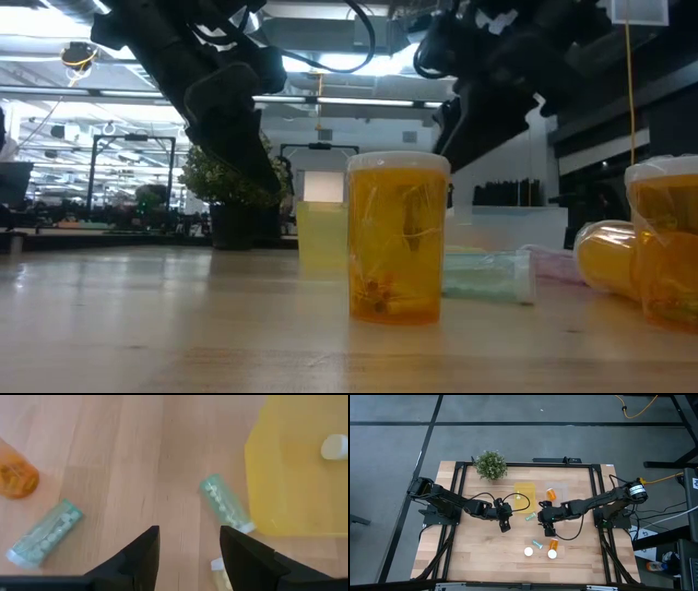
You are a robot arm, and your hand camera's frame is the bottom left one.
[request] Determine if the end effector, advanced 20 centimetres along its pointing direction, would still be short of the teal vial at pixel (225,505). Answer yes or no.
[reply] No.
[request] How far must I translate sideways so my jaws align with the cream vial at pixel (342,447) (centimetres)? A rough figure will do.
[reply] right by 17
[request] Is the teal vial at pixel (225,505) on the gripper's right or left side?
[reply] right
